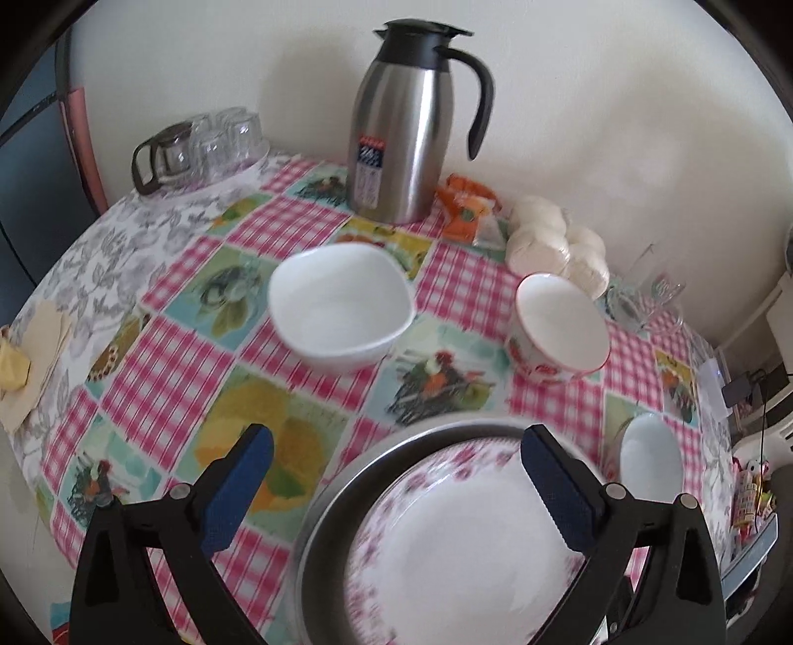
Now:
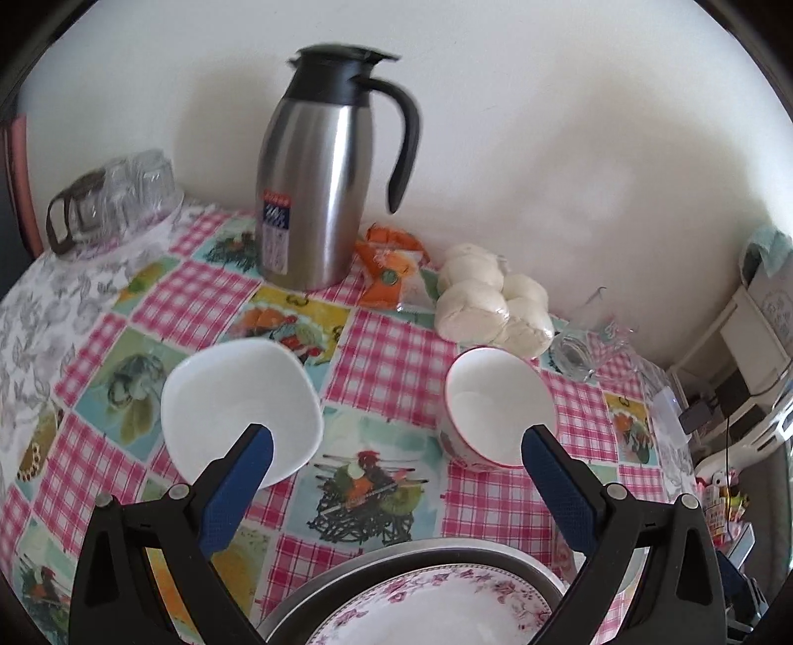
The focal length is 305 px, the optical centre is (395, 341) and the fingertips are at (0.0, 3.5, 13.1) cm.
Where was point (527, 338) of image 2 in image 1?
[585, 278]
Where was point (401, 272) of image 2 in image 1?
[477, 212]
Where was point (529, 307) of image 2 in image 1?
[588, 251]
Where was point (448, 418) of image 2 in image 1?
[518, 323]
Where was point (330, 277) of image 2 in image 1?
[413, 215]
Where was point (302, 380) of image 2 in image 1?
[399, 276]
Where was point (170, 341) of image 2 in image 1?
[267, 255]
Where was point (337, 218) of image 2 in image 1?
[422, 163]
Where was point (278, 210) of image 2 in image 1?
[372, 151]
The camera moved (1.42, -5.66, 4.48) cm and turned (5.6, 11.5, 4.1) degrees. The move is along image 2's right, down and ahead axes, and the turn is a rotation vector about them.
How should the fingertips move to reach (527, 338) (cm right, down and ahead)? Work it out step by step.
In image 1: (585, 278)
Lens distortion: too large to triangulate
Depth ≈ 33.3 cm
Right of the camera ≈ 15.4 cm
Down from the camera ≈ -0.4 cm
Offset = (right, down, depth) − fingertips = (15.4, -0.4, 33.3) − (0.0, 3.5, 13.1) = (15.4, -3.9, 20.2) cm
Between the fingers? no
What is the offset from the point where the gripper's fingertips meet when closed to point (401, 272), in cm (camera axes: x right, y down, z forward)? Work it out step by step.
In image 1: (477, 212)
Lens distortion: too large to triangulate
Depth ≈ 34.8 cm
Right of the camera = (x − centre x) × depth / focal length = (401 − 395) × 34.8 / 305 = 0.7 cm
Down from the camera = (y − centre y) × depth / focal length = (272 − 341) × 34.8 / 305 = -7.9 cm
Offset = (right, down, depth) − fingertips = (0.7, -7.9, 34.8) − (0.0, 3.5, 13.1) = (0.7, -11.4, 21.7) cm
Between the fingers? no
